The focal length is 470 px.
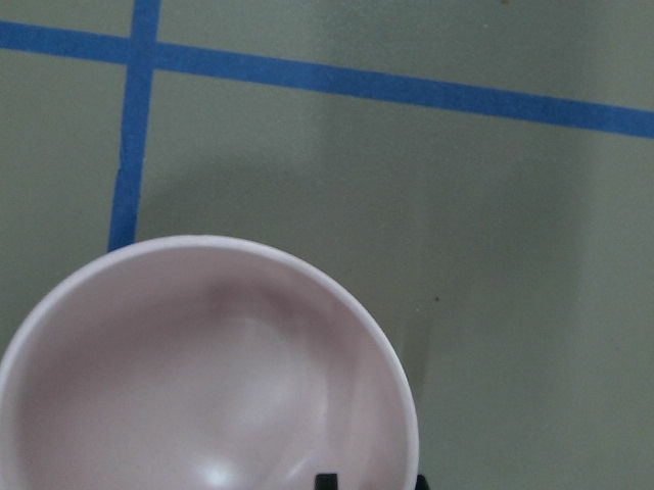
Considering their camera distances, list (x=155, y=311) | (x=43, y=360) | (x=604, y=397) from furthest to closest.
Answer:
(x=604, y=397), (x=155, y=311), (x=43, y=360)

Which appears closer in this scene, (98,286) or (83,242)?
(98,286)

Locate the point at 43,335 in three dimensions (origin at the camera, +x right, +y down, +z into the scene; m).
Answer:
(-0.085, 0.028, 0.141)

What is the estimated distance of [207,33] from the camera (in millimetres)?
178

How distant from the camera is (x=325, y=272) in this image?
0.612 ft

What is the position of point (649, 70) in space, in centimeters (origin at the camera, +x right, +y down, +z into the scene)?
(12.4, -6.6, 18.0)

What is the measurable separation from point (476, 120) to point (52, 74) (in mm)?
163

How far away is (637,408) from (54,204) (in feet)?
0.812

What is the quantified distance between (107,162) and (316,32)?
0.310ft

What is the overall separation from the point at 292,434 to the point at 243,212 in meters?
0.088

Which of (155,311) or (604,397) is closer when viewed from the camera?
(155,311)

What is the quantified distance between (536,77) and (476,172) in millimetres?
42

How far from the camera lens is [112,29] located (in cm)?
17.8

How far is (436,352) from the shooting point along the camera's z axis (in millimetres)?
189

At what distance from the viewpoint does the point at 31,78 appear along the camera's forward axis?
0.589ft

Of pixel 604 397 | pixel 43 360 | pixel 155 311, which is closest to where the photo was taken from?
pixel 43 360

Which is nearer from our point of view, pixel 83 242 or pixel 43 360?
pixel 43 360

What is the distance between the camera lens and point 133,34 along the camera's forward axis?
178 mm

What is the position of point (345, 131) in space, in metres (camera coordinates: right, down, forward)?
(0.007, -0.043, 0.182)

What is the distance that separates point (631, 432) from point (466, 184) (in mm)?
123

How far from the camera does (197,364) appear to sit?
18.1 cm

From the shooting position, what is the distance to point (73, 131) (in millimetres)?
181

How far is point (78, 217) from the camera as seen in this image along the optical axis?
0.184 metres
